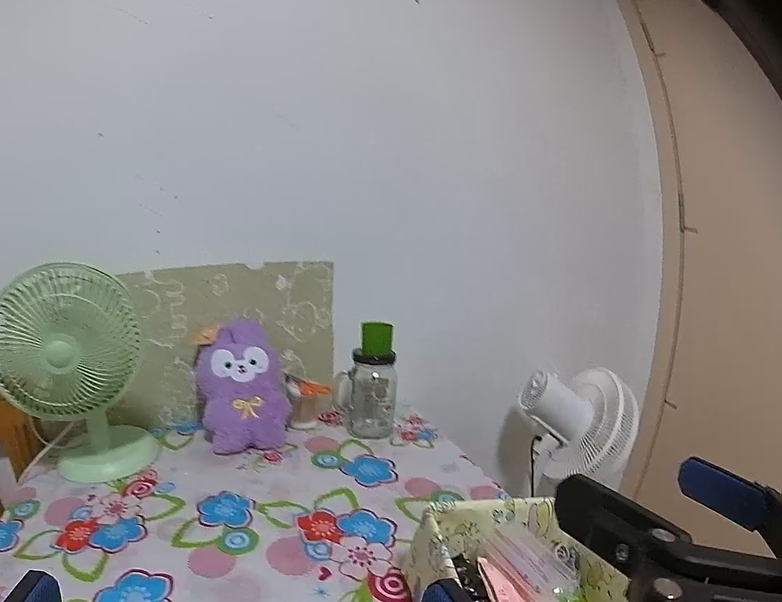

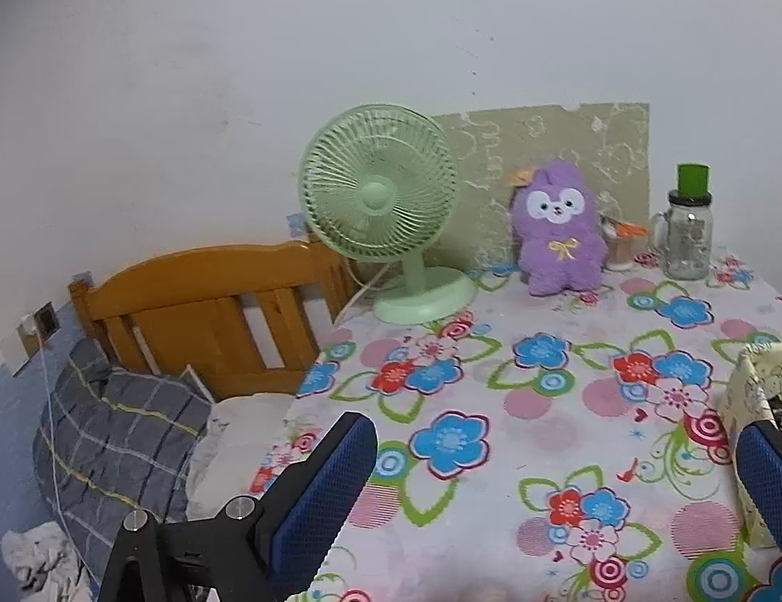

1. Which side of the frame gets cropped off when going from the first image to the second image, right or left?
right
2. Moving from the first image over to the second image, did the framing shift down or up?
down
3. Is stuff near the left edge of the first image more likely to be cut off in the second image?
no
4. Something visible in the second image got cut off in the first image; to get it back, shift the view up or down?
down
